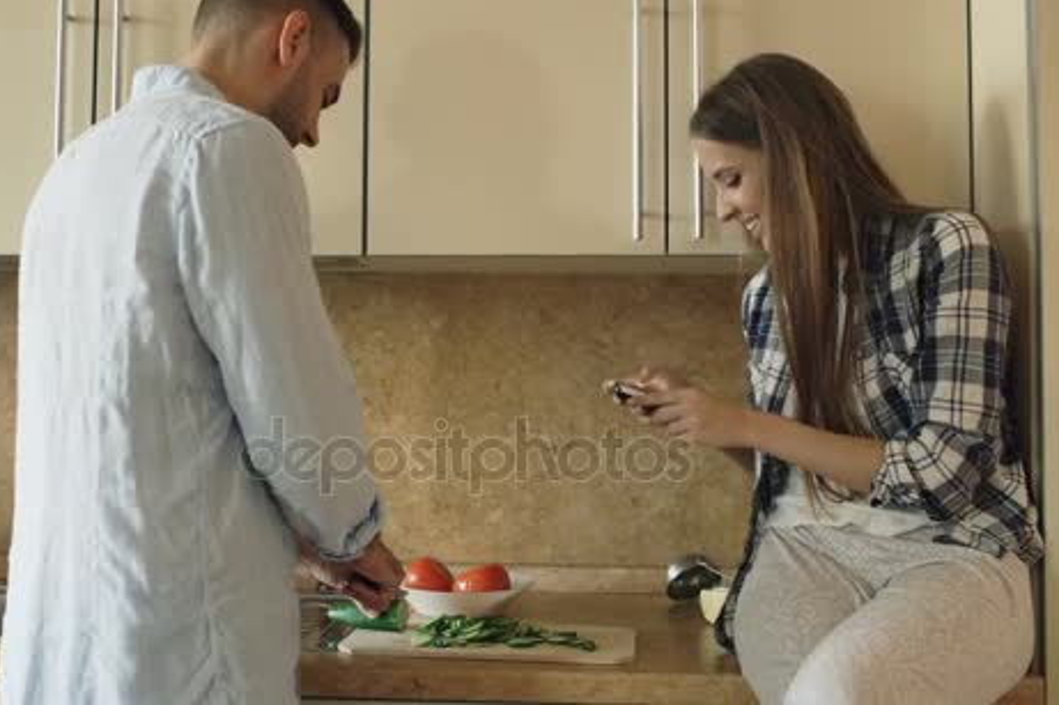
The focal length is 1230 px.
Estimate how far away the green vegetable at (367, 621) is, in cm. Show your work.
Edge pixels: (326, 614), (409, 614)
Real span ≈ 10.5 cm
Span in the image = 409 − 326 = 83 px
Distance from the camera = focal length × real span / span in the image = 1230 × 10.5 / 83 = 155.6 cm
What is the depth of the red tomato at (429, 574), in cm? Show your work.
Edge pixels: (403, 578), (454, 578)
Real span ≈ 6.8 cm
Span in the image = 454 − 403 = 51 px
Distance from the camera = focal length × real span / span in the image = 1230 × 6.8 / 51 = 164.0 cm
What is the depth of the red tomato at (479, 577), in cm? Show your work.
Edge pixels: (453, 583), (510, 578)
Real span ≈ 7.7 cm
Span in the image = √((510 − 453)² + (583 − 578)²) = 57 px
Distance from the camera = focal length × real span / span in the image = 1230 × 7.7 / 57 = 166.2 cm
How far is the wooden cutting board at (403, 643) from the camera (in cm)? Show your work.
Edge pixels: (337, 645), (635, 643)
Real span ≈ 34.0 cm
Span in the image = √((635 − 337)² + (645 − 643)²) = 298 px
Distance from the camera = focal length × real span / span in the image = 1230 × 34.0 / 298 = 140.3 cm
